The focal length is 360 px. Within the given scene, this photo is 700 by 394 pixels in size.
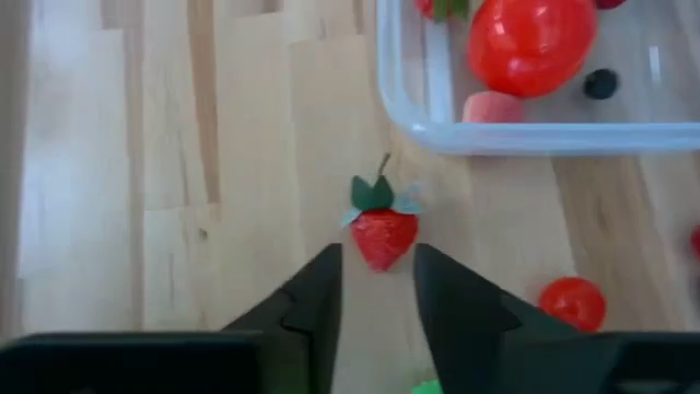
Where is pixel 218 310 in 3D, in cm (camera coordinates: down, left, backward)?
(5.7, 7.0, -18.4)

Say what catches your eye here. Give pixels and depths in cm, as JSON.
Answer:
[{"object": "toy strawberry", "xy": [383, 232], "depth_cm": 15.7}, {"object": "tupperware", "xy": [525, 136], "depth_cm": 12.5}]

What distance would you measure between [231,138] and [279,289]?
149 millimetres

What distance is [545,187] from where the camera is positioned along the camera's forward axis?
18.5 centimetres

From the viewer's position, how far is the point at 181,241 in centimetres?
19.1

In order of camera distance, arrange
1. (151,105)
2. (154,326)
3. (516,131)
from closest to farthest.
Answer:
(516,131)
(154,326)
(151,105)

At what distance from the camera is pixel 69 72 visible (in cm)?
21.4

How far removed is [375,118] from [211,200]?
10.2 centimetres

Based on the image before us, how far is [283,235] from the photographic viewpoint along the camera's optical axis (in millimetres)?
189

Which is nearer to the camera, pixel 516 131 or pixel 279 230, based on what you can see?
pixel 516 131

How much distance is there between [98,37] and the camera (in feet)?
0.715

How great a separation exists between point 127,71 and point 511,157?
230 mm

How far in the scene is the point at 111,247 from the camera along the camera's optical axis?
0.193m

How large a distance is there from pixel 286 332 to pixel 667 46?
0.257m

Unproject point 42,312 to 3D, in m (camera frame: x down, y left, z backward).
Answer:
(0.060, 0.166, -0.187)

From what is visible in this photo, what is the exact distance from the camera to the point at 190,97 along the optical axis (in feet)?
0.680

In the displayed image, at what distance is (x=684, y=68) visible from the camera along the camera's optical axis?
19.4 centimetres

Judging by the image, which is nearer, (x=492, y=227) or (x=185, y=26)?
(x=492, y=227)
